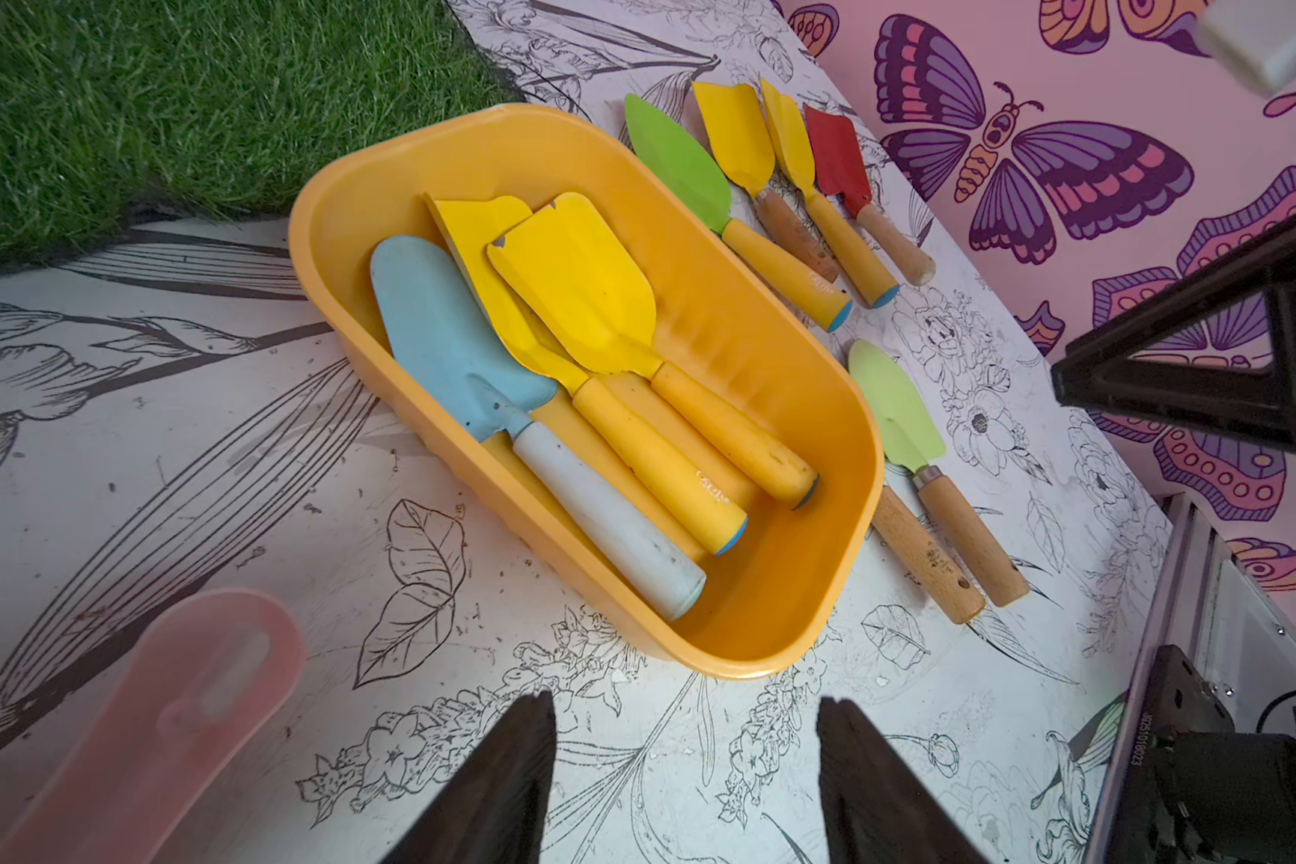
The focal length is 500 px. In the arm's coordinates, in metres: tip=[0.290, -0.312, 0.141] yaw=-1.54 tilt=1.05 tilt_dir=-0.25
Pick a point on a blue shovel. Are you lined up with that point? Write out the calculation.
Blue shovel: at (451, 353)
Spot straight below the gripper: (550, 737)
Error right in the picture: about -0.065 m
Error up in the picture: about 0.131 m
Picture right, in the arm's axes = (cos(yaw), sin(yaw)) = (cos(-1.54), sin(-1.54)) = (0.031, -1.000)
Picture up, in the arm's axes = (-sin(yaw), cos(yaw)) = (1.000, 0.031)
Move = error right * picture right + error up * picture up = -0.065 * (0.031, -1.000) + 0.131 * (1.000, 0.031) = (0.129, 0.069) m
New position = tip + move = (0.290, -0.312) + (0.129, 0.069) = (0.419, -0.243) m
Length of the move = sqrt(0.129^2 + 0.069^2) = 0.146 m
Lined up (within 0.02 m)? 0.146 >= 0.02, so no
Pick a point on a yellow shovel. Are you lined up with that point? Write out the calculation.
Yellow shovel: at (560, 256)
Spot straight below the gripper: (550, 737)
Error right in the picture: about -0.029 m
Error up in the picture: about 0.194 m
Picture right, in the arm's axes = (cos(yaw), sin(yaw)) = (cos(-1.54), sin(-1.54)) = (0.031, -1.000)
Picture up, in the arm's axes = (-sin(yaw), cos(yaw)) = (1.000, 0.031)
Move = error right * picture right + error up * picture up = -0.029 * (0.031, -1.000) + 0.194 * (1.000, 0.031) = (0.193, 0.035) m
New position = tip + move = (0.290, -0.312) + (0.193, 0.035) = (0.483, -0.277) m
Length of the move = sqrt(0.193^2 + 0.035^2) = 0.196 m
Lined up (within 0.02 m)? 0.196 >= 0.02, so no
